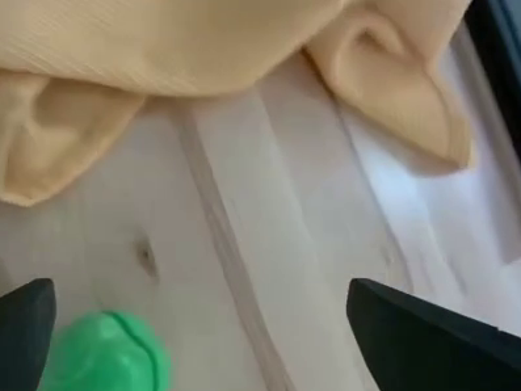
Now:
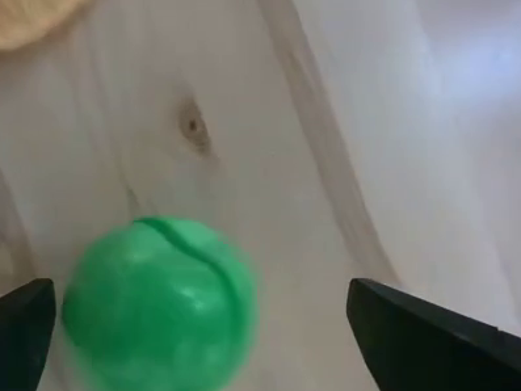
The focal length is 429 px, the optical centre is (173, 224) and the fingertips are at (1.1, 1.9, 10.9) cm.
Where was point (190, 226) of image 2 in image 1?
[136, 322]
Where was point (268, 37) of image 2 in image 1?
[198, 201]
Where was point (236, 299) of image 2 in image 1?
[158, 373]
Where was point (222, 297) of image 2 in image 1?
[149, 370]
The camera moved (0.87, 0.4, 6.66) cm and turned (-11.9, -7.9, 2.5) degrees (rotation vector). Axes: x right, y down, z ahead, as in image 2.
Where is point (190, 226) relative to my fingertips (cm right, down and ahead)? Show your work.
In image 1: (136, 322)
Lens distortion: small
Corrected for the turn = (136, 322) rotated by (11.9, 7.9, -2.5) degrees = (198, 231)
Shift in x = 198 - 190 = 8 px, too small to triangulate
Depth ≈ 11.6 cm
Right of the camera = (x - centre x) × depth / focal length = (190 - 173) × 11.6 / 429 = 0.5 cm
Down from the camera = (y - centre y) × depth / focal length = (226 - 224) × 11.6 / 429 = 0.1 cm
From the fingertips = (right, down, depth) - fingertips = (0.5, 0.1, 11.6) - (1.1, 1.9, 10.9) = (-0.6, -1.8, 0.7) cm
If I closed now, would that point be between the fingertips? maybe
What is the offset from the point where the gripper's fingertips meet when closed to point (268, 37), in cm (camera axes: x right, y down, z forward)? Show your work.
In image 1: (198, 201)
Lens distortion: small
Corrected for the turn = (198, 201) rotated by (11.9, 7.9, -2.5) degrees = (257, 105)
Shift in y = 105 - 37 = 68 px
Pixels from centre = 105 - 224 = -119 px
Depth = (focal length × move down - pixels from centre × move ahead) / shift = (429 × 0.4 - (-119) × 6.66) / 68 = (171.6 - (-792.54)) / 68 = 964.14 / 68 = 14.2 cm
Right of the camera = (x - centre x) × depth / focal length = (268 - 173) × 14.2 / 429 = 3.1 cm
Down from the camera = (y - centre y) × depth / focal length = (37 - 224) × 14.2 / 429 = -6.2 cm
From the fingertips = (right, down, depth) - fingertips = (3.1, -6.2, 14.2) - (1.1, 1.9, 10.9) = (2.0, -8.1, 3.3) cm
If I closed now, would that point be between the fingertips? no
